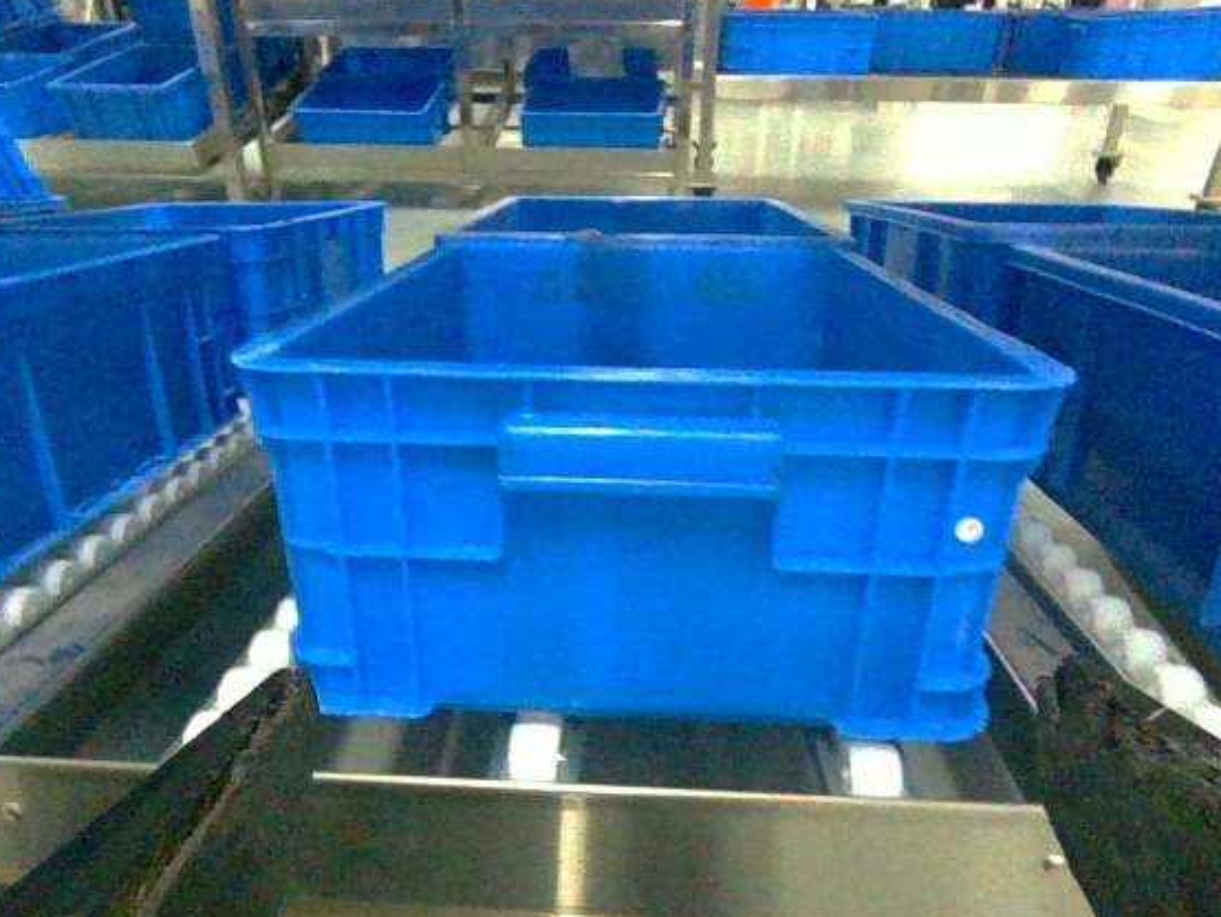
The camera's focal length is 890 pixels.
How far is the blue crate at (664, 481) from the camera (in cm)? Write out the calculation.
Physical size ≈ 28.5 cm
Endpoints: (274, 465), (1013, 497)
Size in pixels = √((1013 − 274)² + (497 − 465)²) = 740 px
Depth = focal length × physical size / size in pixels = 890 × 28.5 / 740 = 34.3 cm
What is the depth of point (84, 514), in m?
0.574
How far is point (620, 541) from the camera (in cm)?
34.6
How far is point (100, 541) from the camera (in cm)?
57.5
